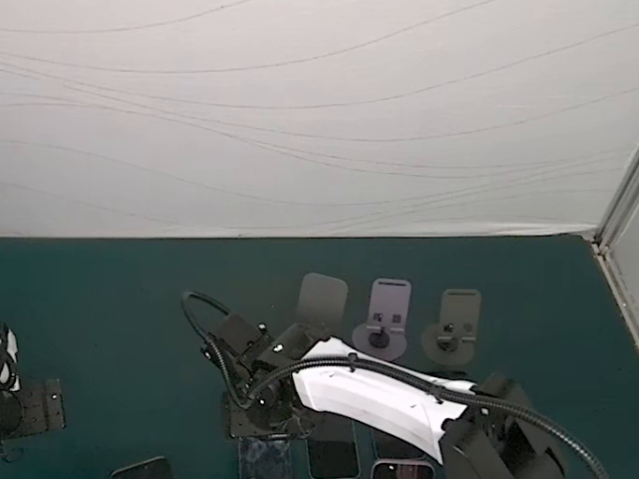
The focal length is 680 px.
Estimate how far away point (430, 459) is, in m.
0.592
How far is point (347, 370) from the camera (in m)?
0.659
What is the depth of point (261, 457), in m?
0.930
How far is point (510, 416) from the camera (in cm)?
57.3
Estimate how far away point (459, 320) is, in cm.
103.8
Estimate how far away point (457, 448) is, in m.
0.544
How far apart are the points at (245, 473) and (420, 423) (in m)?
0.389
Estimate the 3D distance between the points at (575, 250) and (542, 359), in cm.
28.1
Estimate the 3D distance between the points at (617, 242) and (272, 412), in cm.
88.1
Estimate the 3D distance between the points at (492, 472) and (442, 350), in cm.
54.7
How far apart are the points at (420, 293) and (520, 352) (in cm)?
21.1
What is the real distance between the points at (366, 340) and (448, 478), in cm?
54.8
